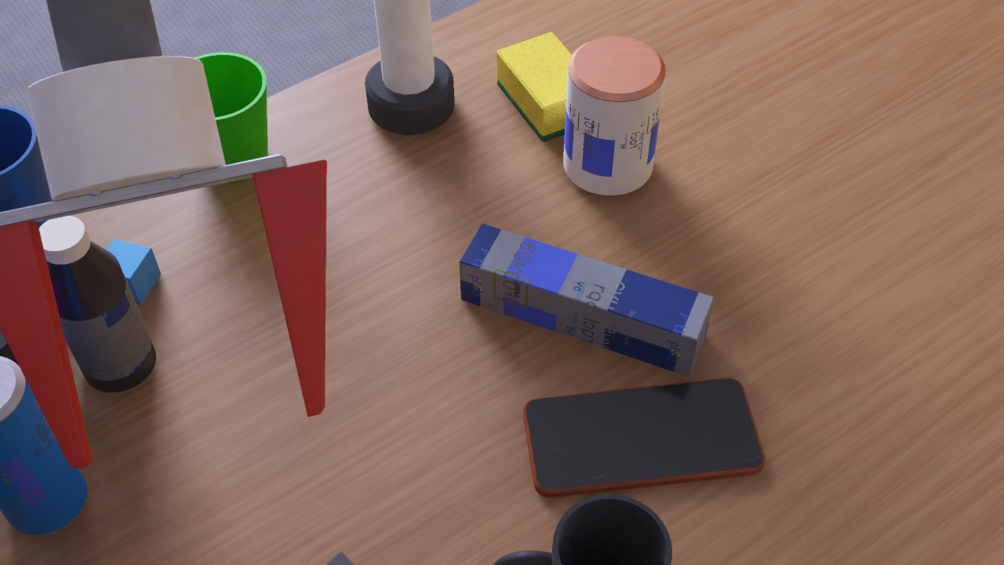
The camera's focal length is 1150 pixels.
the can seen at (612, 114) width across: 3 inches
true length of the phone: 6 inches
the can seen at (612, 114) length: 5 inches
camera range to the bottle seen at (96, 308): 29 inches
